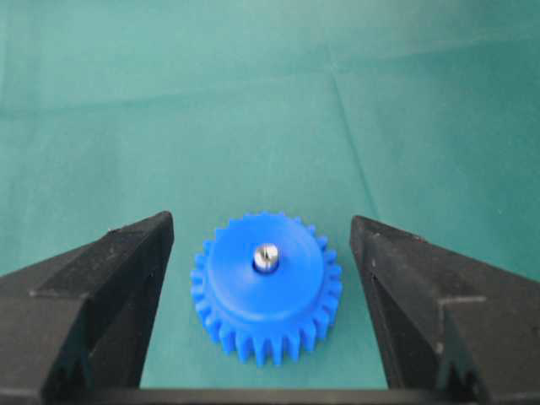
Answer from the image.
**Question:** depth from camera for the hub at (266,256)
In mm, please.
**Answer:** 269

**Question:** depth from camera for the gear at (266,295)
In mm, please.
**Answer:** 264

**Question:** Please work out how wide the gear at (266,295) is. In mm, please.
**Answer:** 78

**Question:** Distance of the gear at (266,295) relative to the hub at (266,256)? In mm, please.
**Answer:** 19

